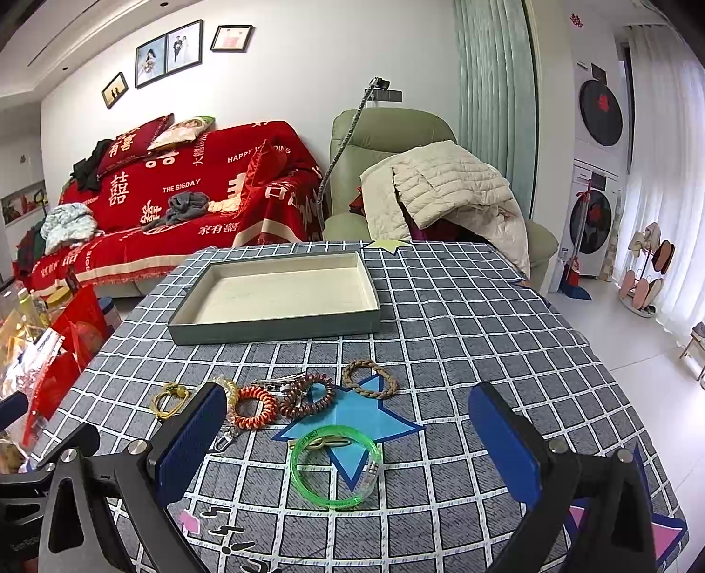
Is the point at (x=512, y=170) more remote from the camera than the point at (x=470, y=485)? Return a boolean.
=> True
What's the 3D distance the point at (x=423, y=339) to the point at (x=512, y=170)? (in metres) Just the number.
=> 1.31
Camera-wise, the point at (x=336, y=208) or the point at (x=423, y=339), which is closer?
=> point at (x=423, y=339)
